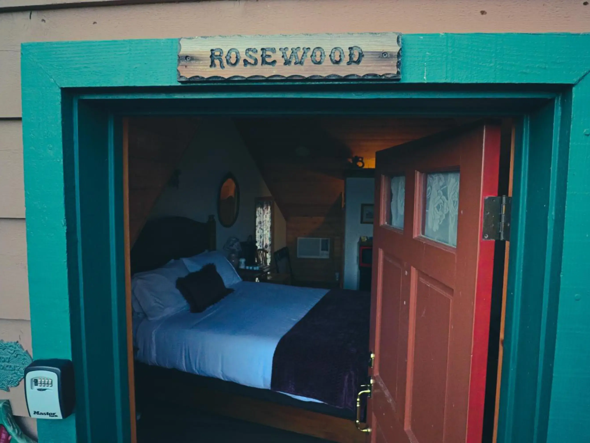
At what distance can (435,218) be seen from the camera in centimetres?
127

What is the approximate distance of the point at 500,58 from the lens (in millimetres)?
819

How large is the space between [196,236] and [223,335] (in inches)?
68.1

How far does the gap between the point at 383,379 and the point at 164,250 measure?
2.77 m

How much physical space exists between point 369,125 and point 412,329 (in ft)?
13.1

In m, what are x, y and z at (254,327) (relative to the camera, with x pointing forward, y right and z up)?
(3.10, -0.33, -0.87)

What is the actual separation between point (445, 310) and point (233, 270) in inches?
143

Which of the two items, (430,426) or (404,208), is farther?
(404,208)

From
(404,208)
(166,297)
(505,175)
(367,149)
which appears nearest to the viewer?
(505,175)

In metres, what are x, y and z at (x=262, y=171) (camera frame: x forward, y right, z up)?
(6.61, -0.57, 0.87)

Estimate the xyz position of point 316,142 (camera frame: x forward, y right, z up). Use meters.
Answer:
(5.61, 0.32, 1.17)

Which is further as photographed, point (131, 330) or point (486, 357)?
point (131, 330)

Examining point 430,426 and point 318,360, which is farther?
point 318,360

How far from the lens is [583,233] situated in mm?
813

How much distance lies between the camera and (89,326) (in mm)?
1056

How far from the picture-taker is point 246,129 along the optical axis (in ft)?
18.0

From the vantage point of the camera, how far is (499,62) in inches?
32.2

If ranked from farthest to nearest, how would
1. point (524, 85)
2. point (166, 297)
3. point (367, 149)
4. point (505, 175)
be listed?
point (367, 149) > point (166, 297) > point (505, 175) > point (524, 85)

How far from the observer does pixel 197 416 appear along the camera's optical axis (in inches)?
126

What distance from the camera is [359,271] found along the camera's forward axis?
6318 millimetres

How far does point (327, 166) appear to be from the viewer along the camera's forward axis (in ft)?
20.4

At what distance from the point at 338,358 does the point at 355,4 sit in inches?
92.5

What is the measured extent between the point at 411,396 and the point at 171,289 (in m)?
2.59
